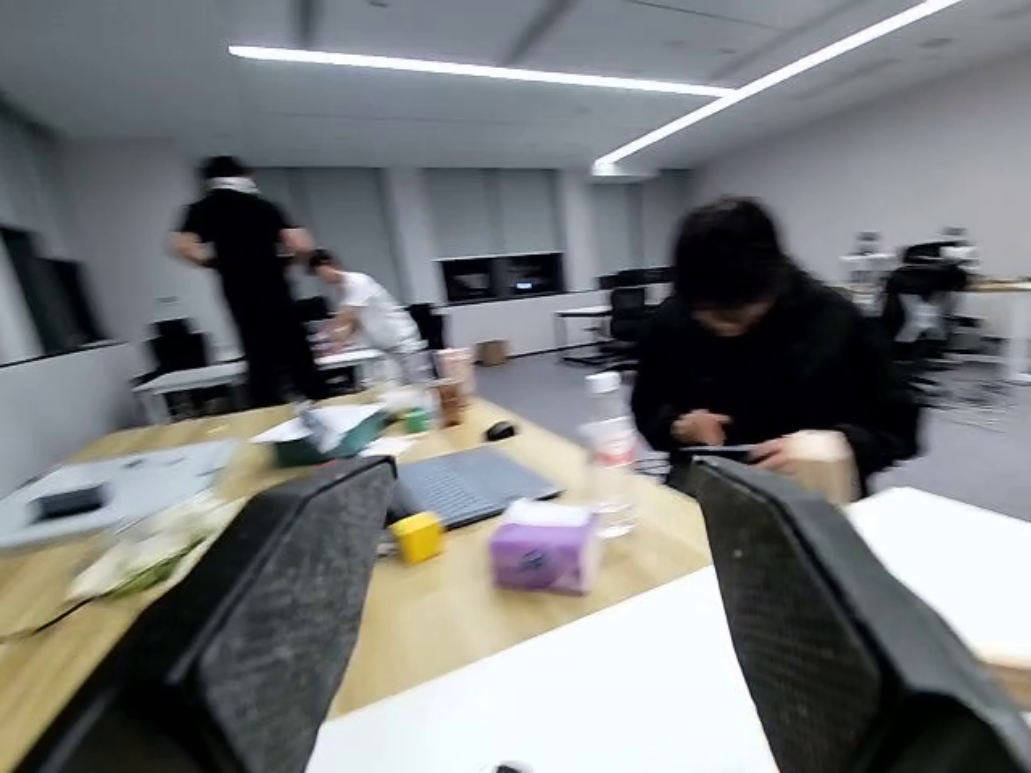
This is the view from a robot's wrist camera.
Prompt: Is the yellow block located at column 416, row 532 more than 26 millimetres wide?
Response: yes

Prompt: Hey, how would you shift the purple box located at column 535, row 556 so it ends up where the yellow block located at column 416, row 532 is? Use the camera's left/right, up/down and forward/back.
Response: left 152 millimetres, up 9 millimetres and forward 80 millimetres

